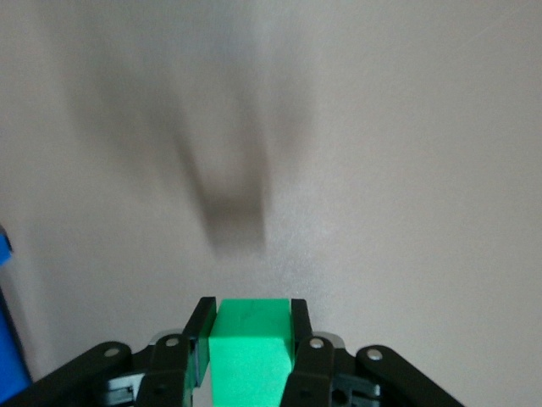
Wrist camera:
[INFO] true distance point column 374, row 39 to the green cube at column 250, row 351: 17.5 centimeters
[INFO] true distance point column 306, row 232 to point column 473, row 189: 11.4 centimeters
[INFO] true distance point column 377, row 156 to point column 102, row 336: 23.7 centimeters
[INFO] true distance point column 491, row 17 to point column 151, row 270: 26.1 centimeters
